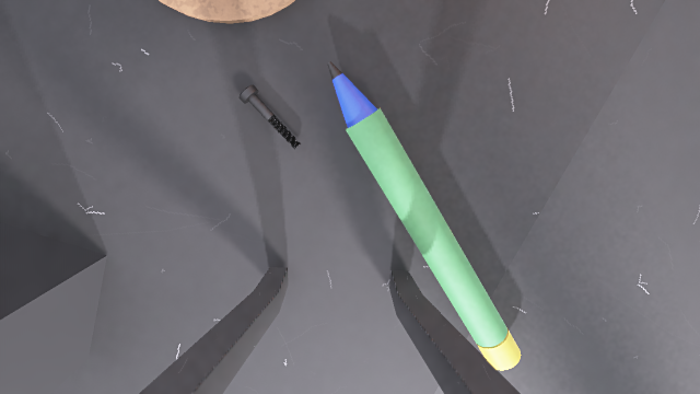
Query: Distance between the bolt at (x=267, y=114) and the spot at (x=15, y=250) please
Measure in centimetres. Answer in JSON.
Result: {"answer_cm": 11.6}
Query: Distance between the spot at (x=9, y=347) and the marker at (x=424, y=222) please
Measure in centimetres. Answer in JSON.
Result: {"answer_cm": 15.0}
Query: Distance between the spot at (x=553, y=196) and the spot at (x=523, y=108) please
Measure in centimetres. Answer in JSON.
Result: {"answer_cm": 4.1}
